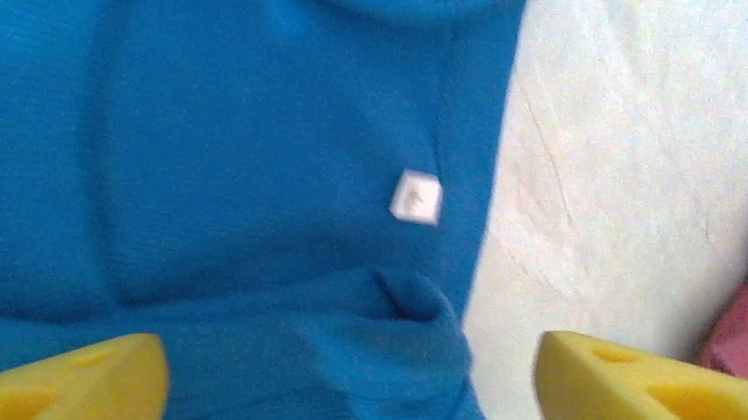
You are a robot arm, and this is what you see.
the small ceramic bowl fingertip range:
no small ceramic bowl in view
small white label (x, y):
<415, 198>
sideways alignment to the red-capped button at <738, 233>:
not in this picture
